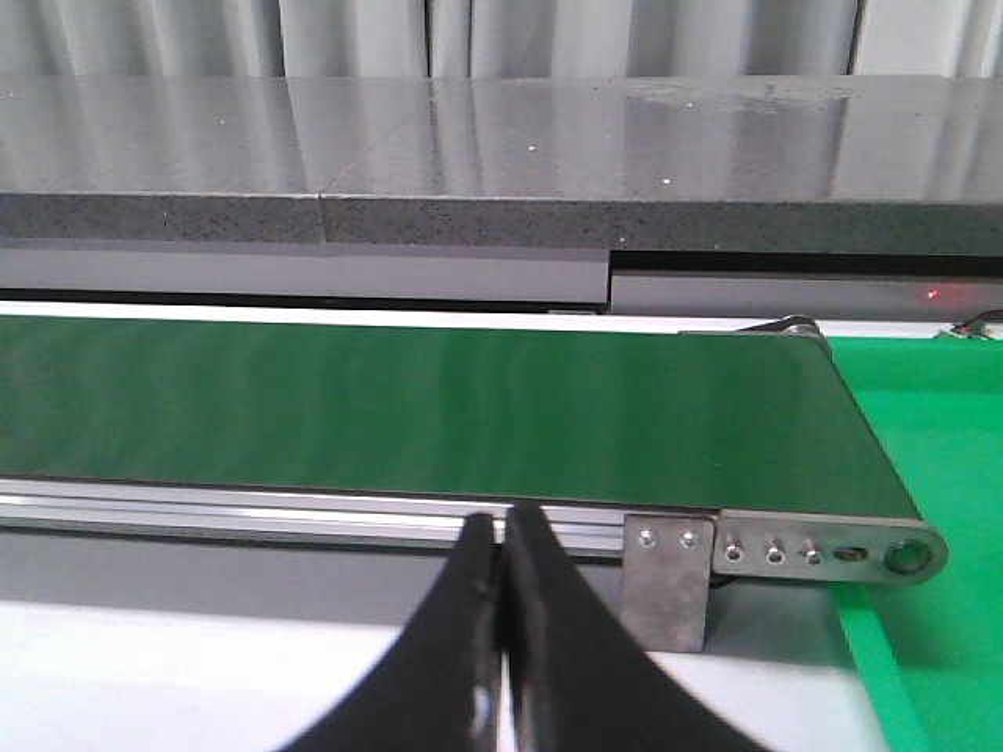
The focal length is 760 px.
Could you tell me the width of the metal bracket at pixel (666,549) in inches? Reply in plain English.
To fit around the metal bracket at pixel (666,549), the fingers should spread 1.2 inches.
How far does the metal bracket at pixel (666,549) lie from the point of view of this shot in inches? Reply in plain English.
The estimated depth of the metal bracket at pixel (666,549) from the camera is 11.3 inches.
